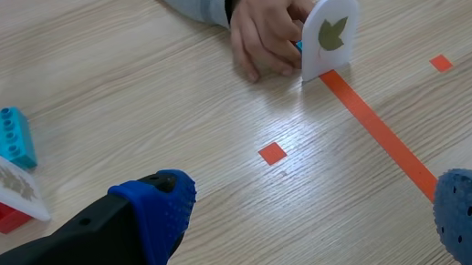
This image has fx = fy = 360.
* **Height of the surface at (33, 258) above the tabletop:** 23.4 centimeters
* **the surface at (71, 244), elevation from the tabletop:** 22.8 centimeters
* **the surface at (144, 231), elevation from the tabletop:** 20.7 centimeters
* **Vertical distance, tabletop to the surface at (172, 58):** 0.0 centimeters
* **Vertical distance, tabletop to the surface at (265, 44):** 3.8 centimeters
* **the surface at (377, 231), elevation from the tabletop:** 0.0 centimeters
